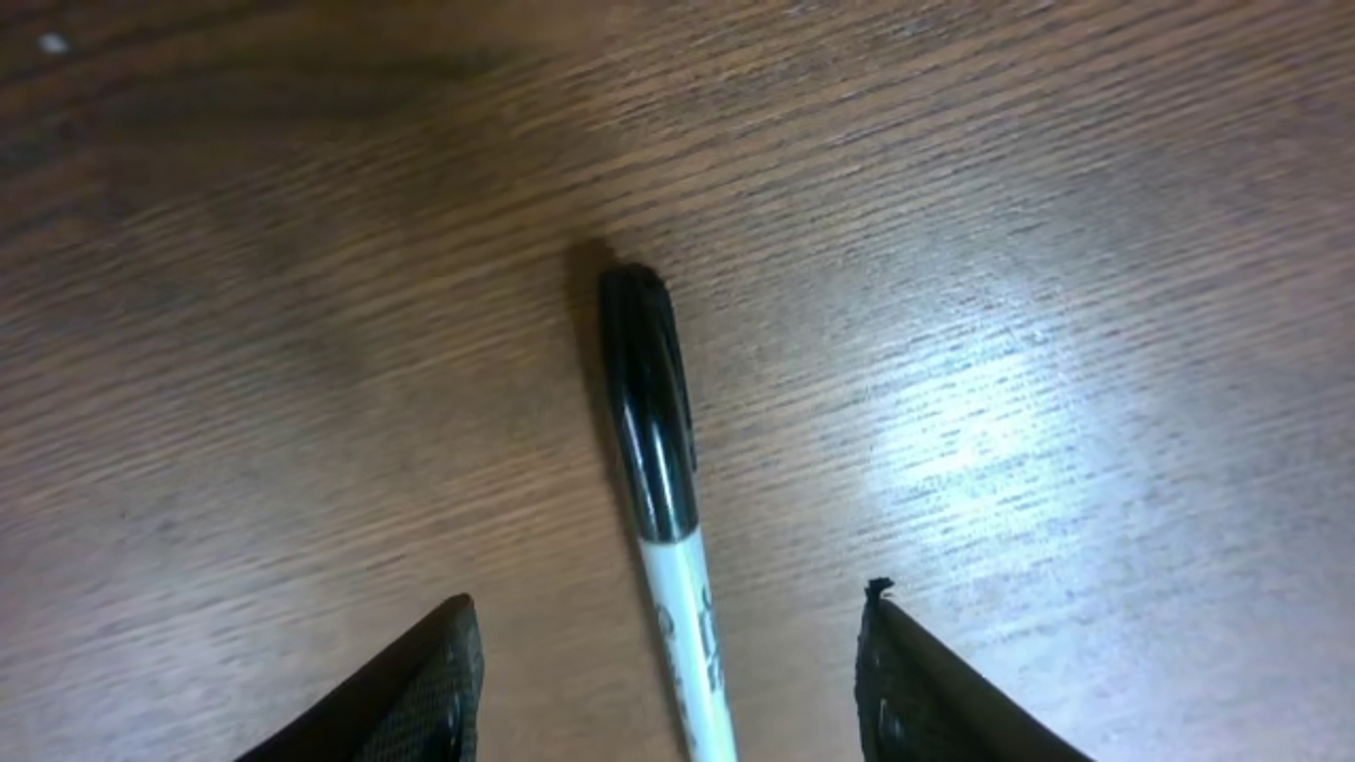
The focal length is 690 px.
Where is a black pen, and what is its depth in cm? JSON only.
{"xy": [642, 356], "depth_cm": 11.7}
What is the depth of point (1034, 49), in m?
0.11
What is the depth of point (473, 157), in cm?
10.9
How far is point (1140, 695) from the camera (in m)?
0.17
